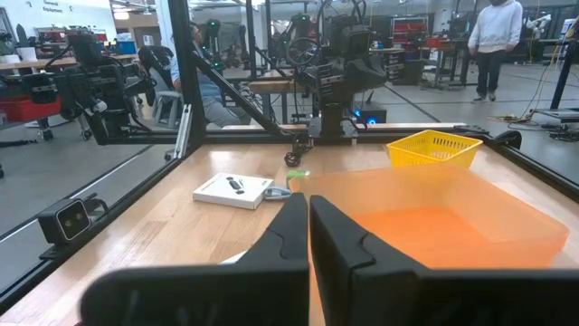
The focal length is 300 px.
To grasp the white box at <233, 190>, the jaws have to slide left.
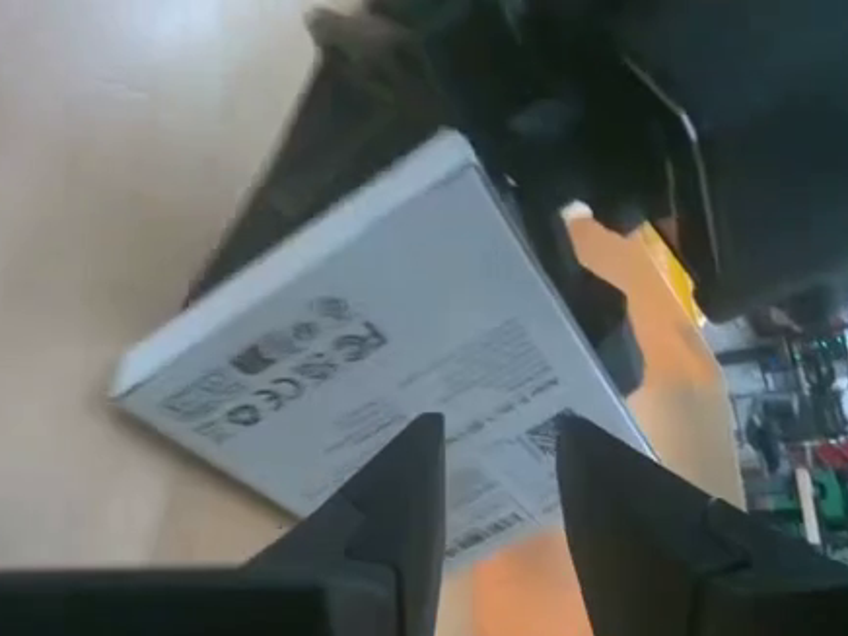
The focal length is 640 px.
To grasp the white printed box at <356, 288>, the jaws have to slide left.
